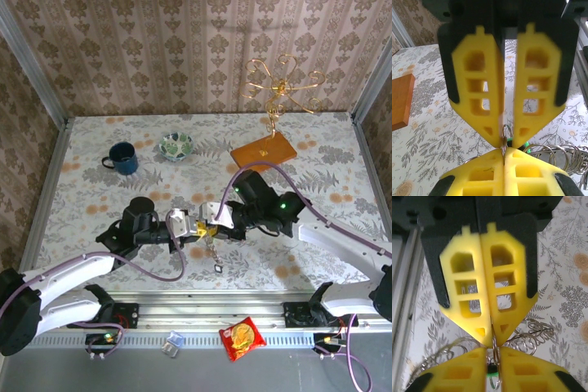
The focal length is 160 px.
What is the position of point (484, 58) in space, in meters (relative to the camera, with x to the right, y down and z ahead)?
(-0.003, -0.018, 0.074)

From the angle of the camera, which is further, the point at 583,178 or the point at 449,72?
the point at 583,178

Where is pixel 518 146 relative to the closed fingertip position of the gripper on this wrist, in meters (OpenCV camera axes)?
(0.008, -0.007, -0.005)

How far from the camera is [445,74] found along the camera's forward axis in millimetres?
79

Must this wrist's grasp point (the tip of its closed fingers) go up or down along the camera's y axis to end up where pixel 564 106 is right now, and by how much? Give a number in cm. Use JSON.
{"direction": "up", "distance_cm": 3.0}

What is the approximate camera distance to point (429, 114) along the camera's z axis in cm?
39.2

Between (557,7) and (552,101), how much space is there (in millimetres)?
40

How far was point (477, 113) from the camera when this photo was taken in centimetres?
8.5

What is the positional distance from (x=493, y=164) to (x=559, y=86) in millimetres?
47

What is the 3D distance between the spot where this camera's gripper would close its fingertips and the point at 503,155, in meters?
0.014

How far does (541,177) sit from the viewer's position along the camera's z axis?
0.061 m

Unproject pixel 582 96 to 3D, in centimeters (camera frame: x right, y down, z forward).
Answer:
(19.6, -0.4, 32.1)

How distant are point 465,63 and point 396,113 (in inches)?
15.27

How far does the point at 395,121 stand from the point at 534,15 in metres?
0.397

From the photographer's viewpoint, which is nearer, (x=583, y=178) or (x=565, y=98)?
(x=565, y=98)

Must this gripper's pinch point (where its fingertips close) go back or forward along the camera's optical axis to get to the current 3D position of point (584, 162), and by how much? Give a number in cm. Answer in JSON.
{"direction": "forward", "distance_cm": 11.7}

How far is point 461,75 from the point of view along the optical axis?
0.077m

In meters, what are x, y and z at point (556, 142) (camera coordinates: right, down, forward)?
(0.114, 0.077, 0.263)

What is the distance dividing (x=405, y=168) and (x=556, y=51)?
0.332 meters

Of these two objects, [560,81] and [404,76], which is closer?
[560,81]

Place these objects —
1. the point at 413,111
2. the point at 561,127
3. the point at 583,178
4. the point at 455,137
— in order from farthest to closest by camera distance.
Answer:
the point at 413,111, the point at 455,137, the point at 561,127, the point at 583,178

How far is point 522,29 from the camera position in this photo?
65mm

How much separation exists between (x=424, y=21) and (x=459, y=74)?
2.500ft

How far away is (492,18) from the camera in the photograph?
0.222 feet

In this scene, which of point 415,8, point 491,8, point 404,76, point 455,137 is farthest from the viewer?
point 415,8

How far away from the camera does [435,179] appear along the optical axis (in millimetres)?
270

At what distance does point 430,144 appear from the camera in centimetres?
32.7
